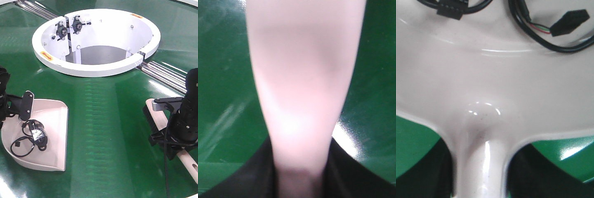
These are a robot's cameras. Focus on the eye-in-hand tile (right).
The dustpan located at x=486, y=74 lies ahead of the gripper tips, along the gripper axis, by 2.8 cm.
I need to move sideways to line up with the dustpan located at x=486, y=74, and the move is 0.5 cm right.
